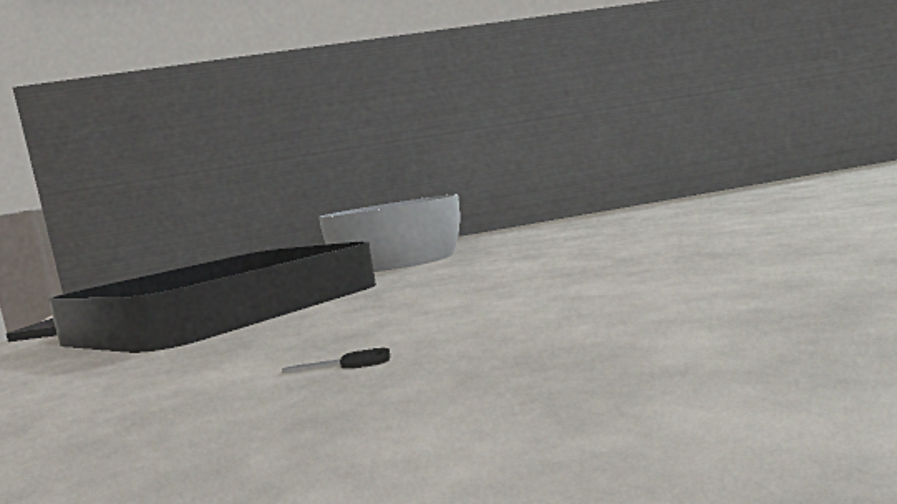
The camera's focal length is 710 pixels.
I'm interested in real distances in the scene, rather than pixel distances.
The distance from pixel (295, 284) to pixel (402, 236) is 187 mm.
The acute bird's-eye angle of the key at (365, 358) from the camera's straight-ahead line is 88°.
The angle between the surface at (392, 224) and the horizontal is 85°.
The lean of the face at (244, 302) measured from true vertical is 0°.
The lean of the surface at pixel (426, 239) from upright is 16°.
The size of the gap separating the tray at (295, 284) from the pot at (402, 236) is 42 mm.
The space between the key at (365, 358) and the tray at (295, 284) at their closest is 154 mm.
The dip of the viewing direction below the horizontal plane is 6°.
